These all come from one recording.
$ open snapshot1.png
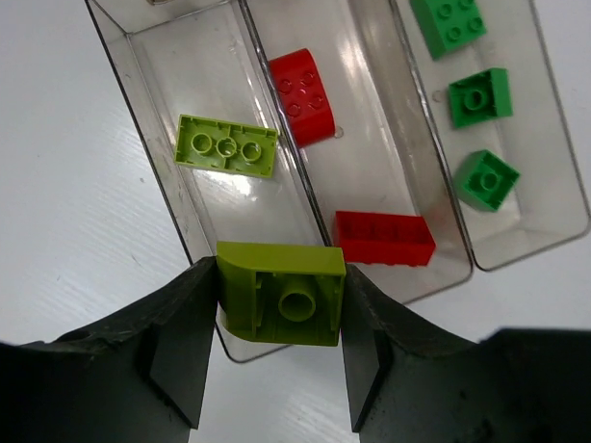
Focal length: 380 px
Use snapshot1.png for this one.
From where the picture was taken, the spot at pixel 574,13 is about 0.282 m away.
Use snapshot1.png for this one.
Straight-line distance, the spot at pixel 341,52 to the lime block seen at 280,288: 0.199 m.
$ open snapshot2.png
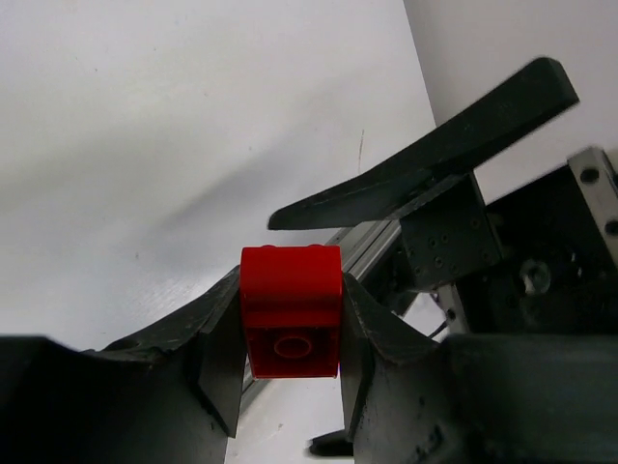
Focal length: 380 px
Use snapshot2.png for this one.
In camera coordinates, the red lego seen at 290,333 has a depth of 0.128 m.
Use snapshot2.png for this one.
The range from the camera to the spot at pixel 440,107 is 0.691 m.
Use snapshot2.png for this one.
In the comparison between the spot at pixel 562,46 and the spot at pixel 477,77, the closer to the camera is the spot at pixel 562,46.
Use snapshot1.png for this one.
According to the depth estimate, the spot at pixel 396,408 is 0.064 m from the camera.
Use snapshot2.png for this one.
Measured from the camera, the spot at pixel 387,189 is 0.158 m away.
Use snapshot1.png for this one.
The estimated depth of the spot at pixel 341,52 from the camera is 0.270 m.
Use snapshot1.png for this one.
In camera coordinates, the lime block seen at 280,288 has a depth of 0.138 m.
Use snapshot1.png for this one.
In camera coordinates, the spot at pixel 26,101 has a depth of 0.258 m.
